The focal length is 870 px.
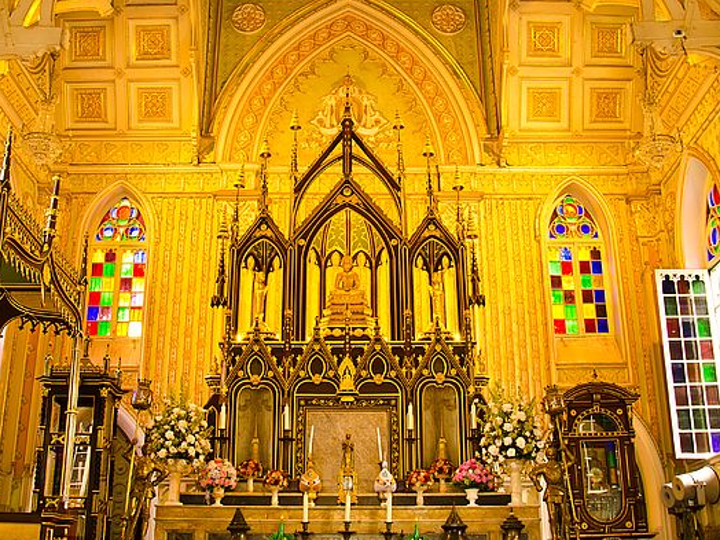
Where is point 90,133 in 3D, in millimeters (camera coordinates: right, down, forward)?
(-5282, -2662, 16867)

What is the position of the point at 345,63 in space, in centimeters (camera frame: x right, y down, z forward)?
(-30, -427, 1791)

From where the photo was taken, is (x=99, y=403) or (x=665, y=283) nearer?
(x=99, y=403)

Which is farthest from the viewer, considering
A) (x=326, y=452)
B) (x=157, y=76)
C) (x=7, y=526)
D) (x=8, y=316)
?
(x=157, y=76)

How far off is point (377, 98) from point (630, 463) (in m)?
8.76

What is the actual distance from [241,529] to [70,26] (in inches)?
424

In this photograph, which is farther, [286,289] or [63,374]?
[286,289]

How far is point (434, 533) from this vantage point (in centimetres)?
1073

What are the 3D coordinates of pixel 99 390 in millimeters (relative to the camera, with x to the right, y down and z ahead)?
(-3423, 1584, 11464)

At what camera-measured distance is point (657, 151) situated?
47.7 ft

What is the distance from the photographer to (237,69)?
56.9ft

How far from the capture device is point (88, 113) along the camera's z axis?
16852 mm

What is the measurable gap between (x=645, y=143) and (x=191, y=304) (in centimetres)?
840

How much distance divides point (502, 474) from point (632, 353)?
16.1 ft

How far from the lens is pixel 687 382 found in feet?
44.7

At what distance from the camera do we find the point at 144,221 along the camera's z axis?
16.5 meters

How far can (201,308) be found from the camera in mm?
15872

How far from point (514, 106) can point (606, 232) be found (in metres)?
3.03

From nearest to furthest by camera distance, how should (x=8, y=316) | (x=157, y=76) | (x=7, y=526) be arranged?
(x=7, y=526) < (x=8, y=316) < (x=157, y=76)

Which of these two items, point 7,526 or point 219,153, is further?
point 219,153

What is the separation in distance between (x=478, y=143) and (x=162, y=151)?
617 centimetres

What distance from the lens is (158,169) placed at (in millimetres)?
16701

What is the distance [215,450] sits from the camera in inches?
500
